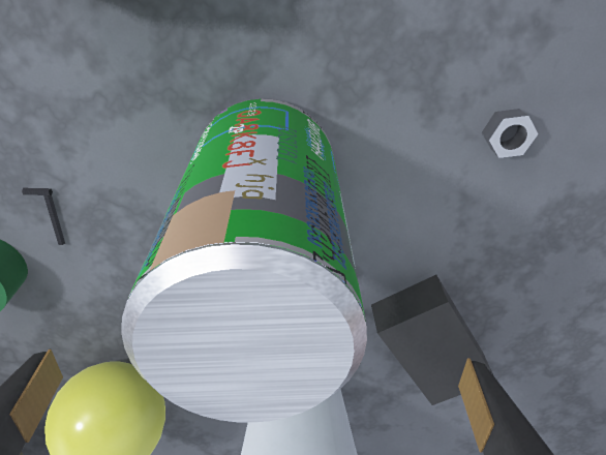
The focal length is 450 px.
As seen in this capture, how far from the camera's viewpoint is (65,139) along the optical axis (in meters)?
0.214

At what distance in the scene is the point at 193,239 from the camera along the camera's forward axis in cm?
11.1

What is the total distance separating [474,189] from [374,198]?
5.1cm

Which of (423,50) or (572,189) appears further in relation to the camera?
(572,189)

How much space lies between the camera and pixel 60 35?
0.621 ft

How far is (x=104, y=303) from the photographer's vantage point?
270 millimetres

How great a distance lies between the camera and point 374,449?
0.357m

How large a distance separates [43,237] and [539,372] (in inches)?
12.74

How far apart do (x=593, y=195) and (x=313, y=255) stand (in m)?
0.197

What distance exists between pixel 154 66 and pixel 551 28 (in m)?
0.172

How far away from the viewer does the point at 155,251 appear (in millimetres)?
119

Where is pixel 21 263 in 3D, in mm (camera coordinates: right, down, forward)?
(-155, 20, 248)

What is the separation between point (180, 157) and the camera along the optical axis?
0.723ft

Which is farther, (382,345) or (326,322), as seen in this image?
(382,345)

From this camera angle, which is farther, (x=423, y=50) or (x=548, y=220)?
(x=548, y=220)

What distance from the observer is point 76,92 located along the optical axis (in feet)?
0.663

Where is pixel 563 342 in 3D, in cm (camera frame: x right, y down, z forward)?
(17.0, 7.5, 29.7)
